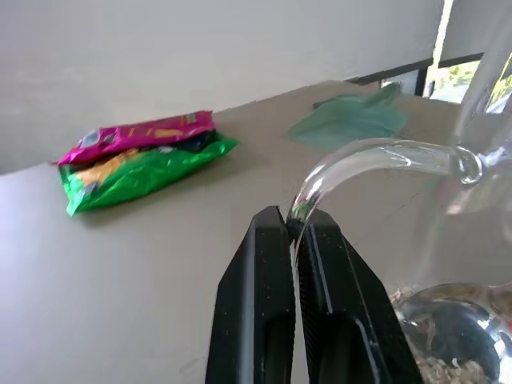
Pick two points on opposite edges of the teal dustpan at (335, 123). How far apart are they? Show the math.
Physical span ~ 16.6 cm
Edge pixels: (289, 135), (395, 108)
Span in pixels = sqrt((395 - 289)**2 + (135 - 108)**2) = 109 px
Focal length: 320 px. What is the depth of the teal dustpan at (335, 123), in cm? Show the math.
Distance = focal length * physical span / span in pixels = 320 * 16.6 / 109 = 48.7 cm
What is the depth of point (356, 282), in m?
0.064
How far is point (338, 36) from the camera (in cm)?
85.5
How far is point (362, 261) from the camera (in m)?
0.069
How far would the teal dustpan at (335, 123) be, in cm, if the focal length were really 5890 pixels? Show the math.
Distance = focal length * physical span / span in pixels = 5890 * 16.6 / 109 = 897.0 cm
